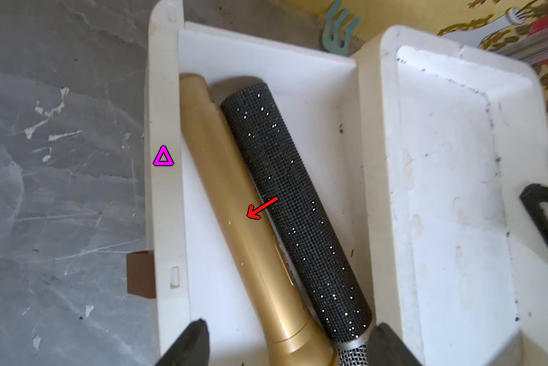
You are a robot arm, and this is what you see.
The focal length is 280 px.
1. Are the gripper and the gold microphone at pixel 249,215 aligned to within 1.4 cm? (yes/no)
no
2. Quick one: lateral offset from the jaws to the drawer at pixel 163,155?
Maybe 5.6 cm left.
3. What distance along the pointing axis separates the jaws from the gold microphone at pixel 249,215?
The gold microphone at pixel 249,215: 9.1 cm.
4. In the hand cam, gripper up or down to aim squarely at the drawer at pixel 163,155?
Shift up.
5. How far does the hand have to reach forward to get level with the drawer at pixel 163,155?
Close to 6.0 cm.
